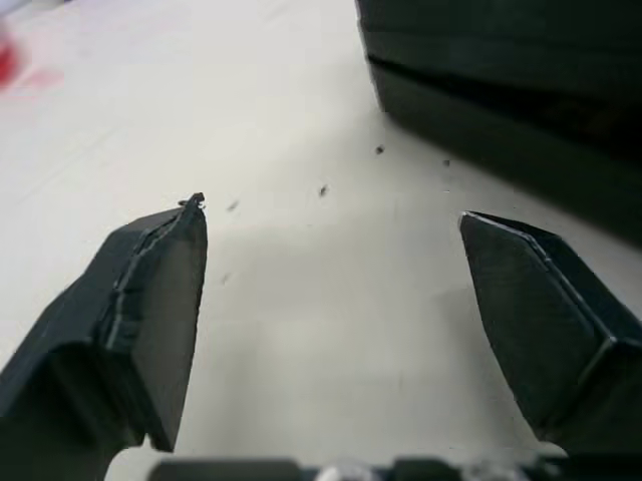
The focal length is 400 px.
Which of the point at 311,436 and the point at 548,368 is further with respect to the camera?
the point at 311,436

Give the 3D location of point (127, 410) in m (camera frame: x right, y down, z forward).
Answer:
(-0.030, 0.027, 0.061)

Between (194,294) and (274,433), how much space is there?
0.04m

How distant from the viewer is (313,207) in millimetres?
147

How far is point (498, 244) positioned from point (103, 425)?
0.261 feet

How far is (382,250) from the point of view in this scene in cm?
12.4

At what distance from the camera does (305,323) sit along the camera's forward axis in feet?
0.38

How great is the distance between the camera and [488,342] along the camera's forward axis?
0.306ft

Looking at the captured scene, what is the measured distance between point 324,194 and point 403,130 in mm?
42

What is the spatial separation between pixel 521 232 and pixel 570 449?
38mm

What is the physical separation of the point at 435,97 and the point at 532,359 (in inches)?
3.61

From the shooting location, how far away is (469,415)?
0.08m

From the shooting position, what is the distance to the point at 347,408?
98 millimetres

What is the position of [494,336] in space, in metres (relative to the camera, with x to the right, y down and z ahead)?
(0.037, 0.021, 0.084)

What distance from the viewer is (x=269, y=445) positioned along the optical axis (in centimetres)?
9.7

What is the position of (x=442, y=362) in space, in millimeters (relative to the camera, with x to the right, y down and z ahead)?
(29, 30, 95)

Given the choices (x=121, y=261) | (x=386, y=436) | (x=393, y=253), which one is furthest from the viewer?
(x=393, y=253)

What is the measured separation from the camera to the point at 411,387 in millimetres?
95

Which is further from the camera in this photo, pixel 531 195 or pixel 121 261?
pixel 531 195

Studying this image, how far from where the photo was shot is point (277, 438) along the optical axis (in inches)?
3.84

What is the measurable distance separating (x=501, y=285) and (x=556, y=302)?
0.02 m

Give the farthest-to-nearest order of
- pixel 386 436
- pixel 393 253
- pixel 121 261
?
pixel 393 253, pixel 386 436, pixel 121 261

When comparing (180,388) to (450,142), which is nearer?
(180,388)
